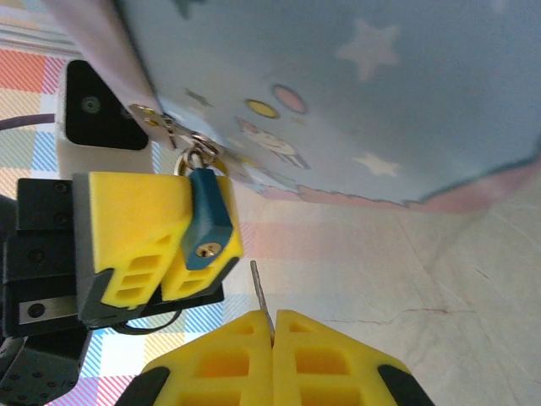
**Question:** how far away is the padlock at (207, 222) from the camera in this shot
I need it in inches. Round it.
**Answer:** Estimated at 4 inches.

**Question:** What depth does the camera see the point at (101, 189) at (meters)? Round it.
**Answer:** 0.11 meters or so.

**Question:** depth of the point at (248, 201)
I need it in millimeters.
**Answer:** That's 522 millimeters.

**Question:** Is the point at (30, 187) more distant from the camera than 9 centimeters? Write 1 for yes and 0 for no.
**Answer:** 1

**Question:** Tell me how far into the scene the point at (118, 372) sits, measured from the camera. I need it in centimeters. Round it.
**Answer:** The camera is 72 centimeters from the point at (118, 372).

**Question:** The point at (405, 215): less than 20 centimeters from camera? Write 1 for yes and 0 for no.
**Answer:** 1

